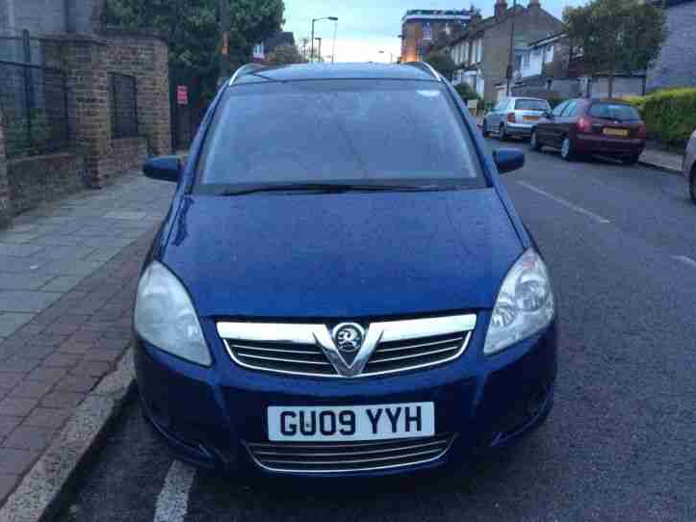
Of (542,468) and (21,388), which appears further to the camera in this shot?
(21,388)

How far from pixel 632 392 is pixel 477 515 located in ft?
5.33

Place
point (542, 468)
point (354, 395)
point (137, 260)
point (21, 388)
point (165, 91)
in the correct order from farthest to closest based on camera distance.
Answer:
1. point (165, 91)
2. point (137, 260)
3. point (21, 388)
4. point (542, 468)
5. point (354, 395)

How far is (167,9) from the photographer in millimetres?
22707

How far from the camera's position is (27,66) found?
9729mm

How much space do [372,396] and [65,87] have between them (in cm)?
999

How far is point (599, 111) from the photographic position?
18.7 metres

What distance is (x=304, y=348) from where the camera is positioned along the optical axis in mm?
2639

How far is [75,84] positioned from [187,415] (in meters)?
9.61

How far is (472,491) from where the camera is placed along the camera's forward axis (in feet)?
9.95

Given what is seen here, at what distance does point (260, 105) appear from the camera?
4200 millimetres

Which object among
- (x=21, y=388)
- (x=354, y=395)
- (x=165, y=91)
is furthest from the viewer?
(x=165, y=91)

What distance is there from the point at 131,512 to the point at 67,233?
5.61 m

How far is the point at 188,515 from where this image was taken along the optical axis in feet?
9.49

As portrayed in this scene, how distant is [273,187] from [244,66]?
1601 millimetres

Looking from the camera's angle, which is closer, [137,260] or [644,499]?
[644,499]

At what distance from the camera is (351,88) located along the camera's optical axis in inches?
171

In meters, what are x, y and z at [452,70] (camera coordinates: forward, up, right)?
(74.43, 19.17, 10.58)

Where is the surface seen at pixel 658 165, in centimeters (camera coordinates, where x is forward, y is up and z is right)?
(1807, 235, 761)

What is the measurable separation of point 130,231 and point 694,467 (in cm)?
646

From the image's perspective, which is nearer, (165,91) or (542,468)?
(542,468)

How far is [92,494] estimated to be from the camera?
309cm

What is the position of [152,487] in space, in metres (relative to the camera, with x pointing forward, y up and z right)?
(3.11, -0.95, -0.82)
